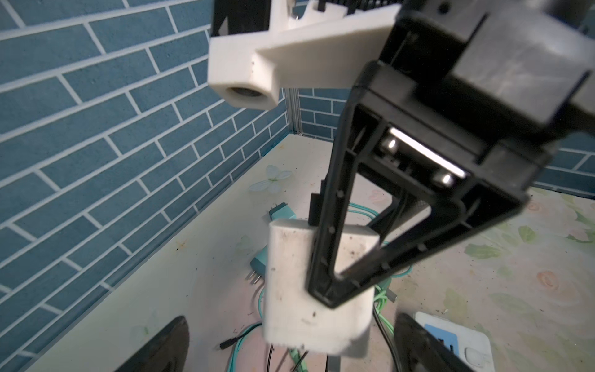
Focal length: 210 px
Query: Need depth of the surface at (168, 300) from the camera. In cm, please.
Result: ~36.1 centimetres
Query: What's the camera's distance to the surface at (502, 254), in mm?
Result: ~339 millimetres
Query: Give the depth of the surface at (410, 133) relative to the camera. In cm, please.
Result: ~6.5 centimetres
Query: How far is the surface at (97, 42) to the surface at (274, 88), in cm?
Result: ~36.5 centimetres
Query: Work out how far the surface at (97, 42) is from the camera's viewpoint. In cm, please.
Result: ~29.6 centimetres
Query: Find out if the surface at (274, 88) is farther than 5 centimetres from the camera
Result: yes
